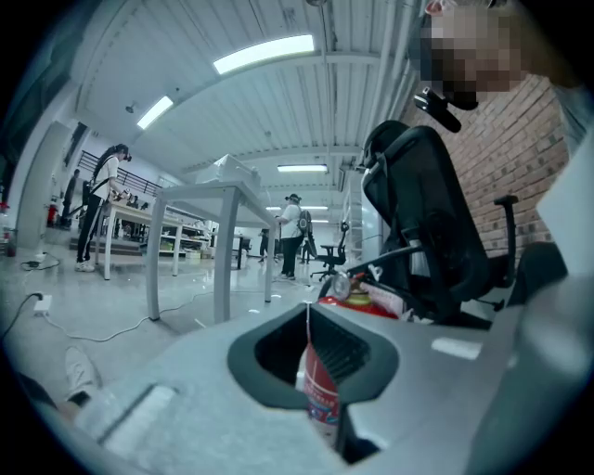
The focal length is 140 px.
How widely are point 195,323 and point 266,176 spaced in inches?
182.50

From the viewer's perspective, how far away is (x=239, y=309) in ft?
3.079

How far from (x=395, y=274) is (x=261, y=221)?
940mm

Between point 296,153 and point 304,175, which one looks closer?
point 296,153

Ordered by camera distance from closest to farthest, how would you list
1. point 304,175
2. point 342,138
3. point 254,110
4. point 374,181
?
point 374,181
point 254,110
point 342,138
point 304,175

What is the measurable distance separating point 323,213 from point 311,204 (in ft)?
1.786

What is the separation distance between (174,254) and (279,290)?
1.520 m

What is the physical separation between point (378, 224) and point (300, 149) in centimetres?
290.5

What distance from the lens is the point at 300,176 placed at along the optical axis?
445.2 centimetres

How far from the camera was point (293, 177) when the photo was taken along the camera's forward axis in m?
4.528

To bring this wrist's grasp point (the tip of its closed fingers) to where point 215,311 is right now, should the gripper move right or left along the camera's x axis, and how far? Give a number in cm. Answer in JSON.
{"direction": "left", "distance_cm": 37.6}

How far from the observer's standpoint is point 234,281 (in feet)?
5.657

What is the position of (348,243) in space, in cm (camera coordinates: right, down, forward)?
(88.9, 20.8, 267.2)

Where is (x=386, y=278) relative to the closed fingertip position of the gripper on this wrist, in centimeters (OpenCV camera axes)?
(27.2, 10.2, 30.9)

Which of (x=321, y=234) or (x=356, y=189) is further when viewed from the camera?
(x=321, y=234)

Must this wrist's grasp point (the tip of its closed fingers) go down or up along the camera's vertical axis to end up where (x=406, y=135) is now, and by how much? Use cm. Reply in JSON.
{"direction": "up", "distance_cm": 36.3}

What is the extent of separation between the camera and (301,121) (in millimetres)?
2396

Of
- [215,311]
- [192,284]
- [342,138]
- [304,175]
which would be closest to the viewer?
[215,311]

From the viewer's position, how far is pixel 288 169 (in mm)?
3557

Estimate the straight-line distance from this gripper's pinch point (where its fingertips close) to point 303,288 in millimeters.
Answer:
1751

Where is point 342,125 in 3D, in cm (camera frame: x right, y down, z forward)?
(80.6, -219.9, 238.4)

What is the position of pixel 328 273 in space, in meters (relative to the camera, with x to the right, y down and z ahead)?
(0.462, 0.754, 2.530)

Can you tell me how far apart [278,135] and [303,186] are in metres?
2.207

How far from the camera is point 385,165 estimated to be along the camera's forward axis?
448mm

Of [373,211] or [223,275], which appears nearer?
[223,275]

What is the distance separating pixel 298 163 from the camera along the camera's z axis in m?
3.690

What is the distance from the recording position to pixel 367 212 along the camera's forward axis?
61.78 inches
